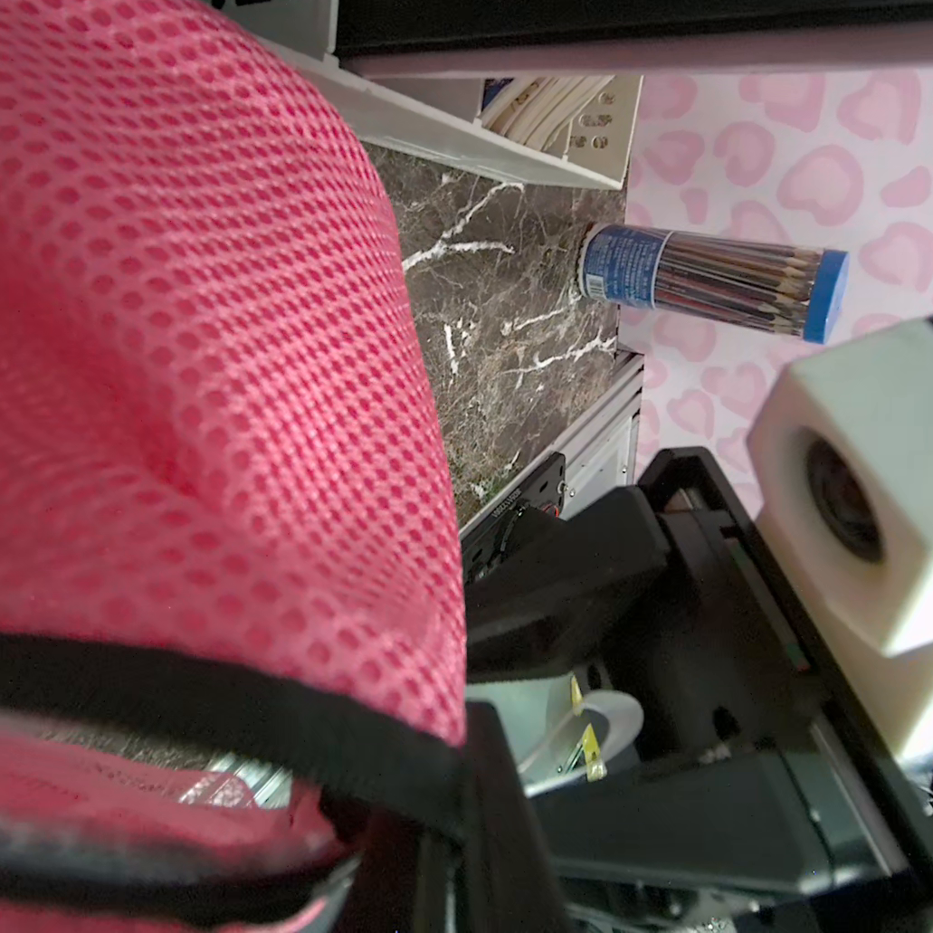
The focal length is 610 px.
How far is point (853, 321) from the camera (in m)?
0.62
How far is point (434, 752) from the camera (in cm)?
7.4
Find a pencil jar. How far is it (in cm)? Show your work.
Position in the image: (758, 286)
Edge pixels: (579, 255), (840, 299)
Size in the image = √((840 − 579)² + (299 − 255)²) = 265 px
Real size ≈ 20.6 cm
Depth = focal length × real size ÷ size in the image = 610 × 20.6 ÷ 265 = 47.4 cm
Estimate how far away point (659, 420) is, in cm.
79.1
